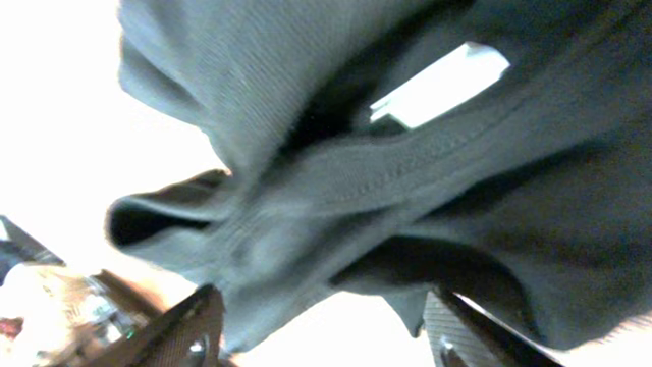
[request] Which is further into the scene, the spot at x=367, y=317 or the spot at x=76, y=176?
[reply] spot at x=76, y=176
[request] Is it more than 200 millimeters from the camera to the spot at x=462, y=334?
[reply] Nope
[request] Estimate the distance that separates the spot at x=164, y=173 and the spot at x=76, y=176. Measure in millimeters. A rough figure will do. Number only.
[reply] 195
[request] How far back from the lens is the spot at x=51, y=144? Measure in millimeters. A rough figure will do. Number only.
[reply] 395
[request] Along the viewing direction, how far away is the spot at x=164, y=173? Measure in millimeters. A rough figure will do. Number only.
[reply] 278
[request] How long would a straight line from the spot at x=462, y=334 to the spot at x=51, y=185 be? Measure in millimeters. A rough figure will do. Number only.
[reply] 559
